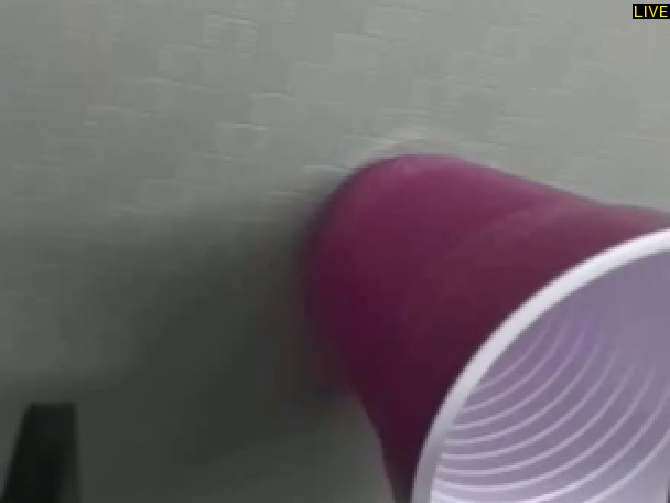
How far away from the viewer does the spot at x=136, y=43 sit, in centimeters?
27.3cm

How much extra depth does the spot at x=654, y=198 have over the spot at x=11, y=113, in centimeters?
6.1cm

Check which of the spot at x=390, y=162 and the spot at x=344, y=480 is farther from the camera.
the spot at x=344, y=480

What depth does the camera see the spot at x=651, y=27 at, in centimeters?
31.2cm

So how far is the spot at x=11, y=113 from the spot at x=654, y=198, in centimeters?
17.8cm

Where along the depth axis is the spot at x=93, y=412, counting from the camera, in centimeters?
30.3cm

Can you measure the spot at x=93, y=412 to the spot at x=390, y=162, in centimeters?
10.5cm

